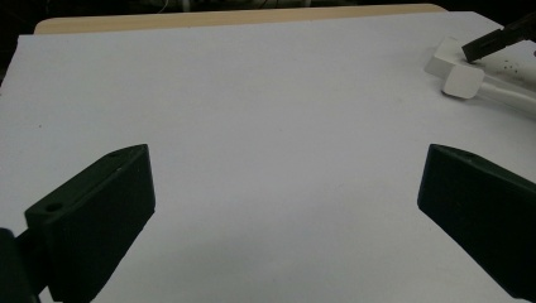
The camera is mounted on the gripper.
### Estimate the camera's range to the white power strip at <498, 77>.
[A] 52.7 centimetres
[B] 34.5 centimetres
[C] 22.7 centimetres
[B] 34.5 centimetres

